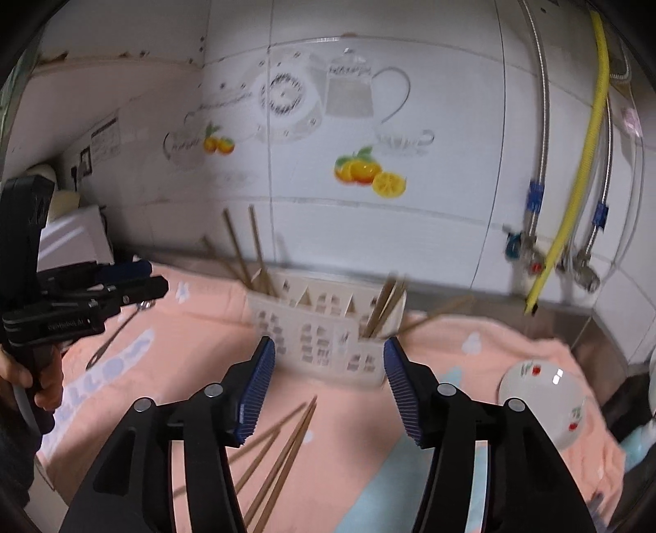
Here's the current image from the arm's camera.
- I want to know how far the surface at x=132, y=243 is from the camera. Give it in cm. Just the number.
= 51.1
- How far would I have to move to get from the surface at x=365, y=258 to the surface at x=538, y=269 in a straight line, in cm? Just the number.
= 25.6
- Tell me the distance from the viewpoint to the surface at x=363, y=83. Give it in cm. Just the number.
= 25.1
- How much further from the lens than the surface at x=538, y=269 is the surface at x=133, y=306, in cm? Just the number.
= 22.9
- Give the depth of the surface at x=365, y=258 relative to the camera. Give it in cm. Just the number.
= 38.3
